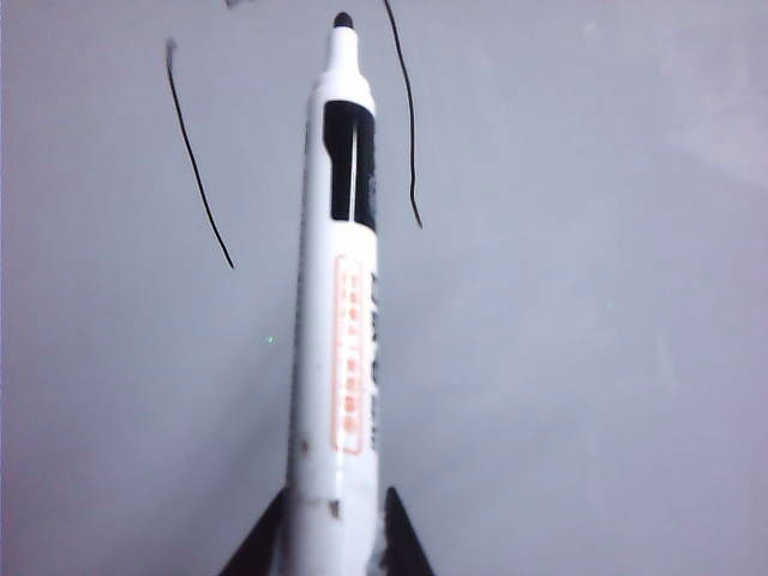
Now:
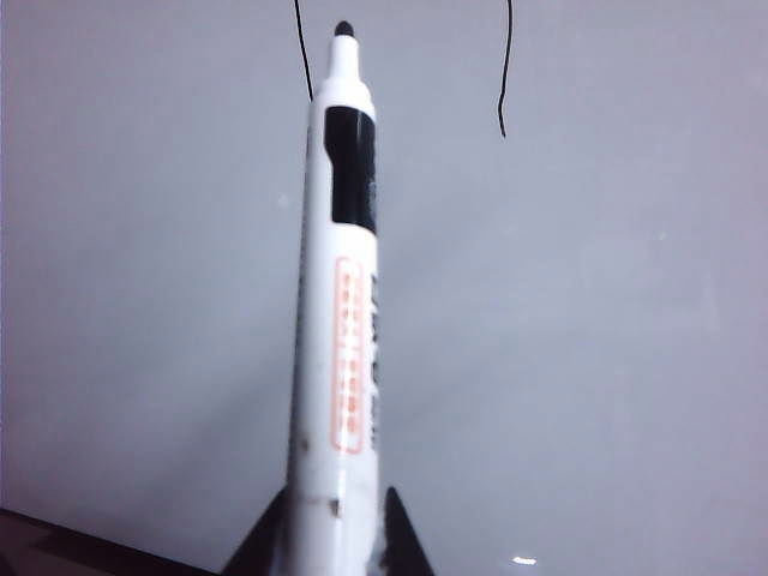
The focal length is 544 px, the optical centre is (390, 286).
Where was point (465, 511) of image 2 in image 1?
out of view
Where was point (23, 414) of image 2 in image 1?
out of view
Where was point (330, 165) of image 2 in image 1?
moved
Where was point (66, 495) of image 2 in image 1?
out of view
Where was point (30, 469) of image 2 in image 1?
out of view
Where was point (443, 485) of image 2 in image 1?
out of view
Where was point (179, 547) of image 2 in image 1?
out of view
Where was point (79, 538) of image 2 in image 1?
out of view
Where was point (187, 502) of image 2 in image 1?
out of view
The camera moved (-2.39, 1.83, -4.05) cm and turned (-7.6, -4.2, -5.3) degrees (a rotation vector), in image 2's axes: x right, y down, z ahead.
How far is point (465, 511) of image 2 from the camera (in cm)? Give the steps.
Match in image 1: out of view, so can't triangulate
Depth ≈ 46.7 cm
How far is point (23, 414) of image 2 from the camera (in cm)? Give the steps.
Match in image 1: out of view, so can't triangulate
Depth ≈ 67.4 cm
